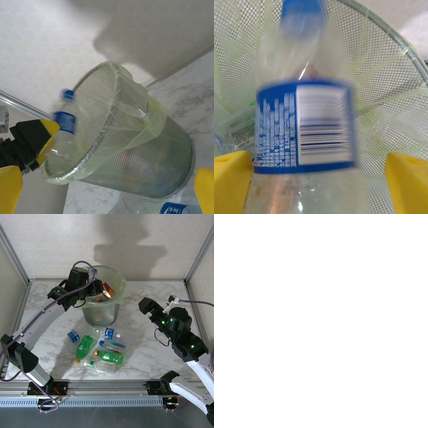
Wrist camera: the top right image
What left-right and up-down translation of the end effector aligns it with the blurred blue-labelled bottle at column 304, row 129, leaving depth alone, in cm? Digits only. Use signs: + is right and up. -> -0.8, +1.6
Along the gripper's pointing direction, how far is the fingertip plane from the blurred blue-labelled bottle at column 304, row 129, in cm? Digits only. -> 0.7
